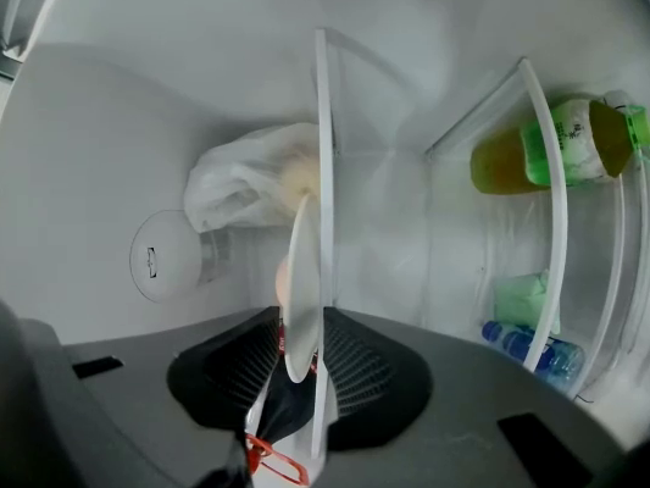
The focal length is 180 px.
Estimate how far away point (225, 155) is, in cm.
21.6
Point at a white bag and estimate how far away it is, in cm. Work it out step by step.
Location: (243, 182)
Edge pixels: (248, 135), (256, 226)
Apparent span = sqrt((256 - 248)**2 + (226 - 135)**2) = 91 px
Actual span ~ 12.5 cm
Depth = focal length * actual span / apparent span = 180 * 12.5 / 91 = 24.7 cm
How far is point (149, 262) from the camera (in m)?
0.177
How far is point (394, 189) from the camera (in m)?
0.359
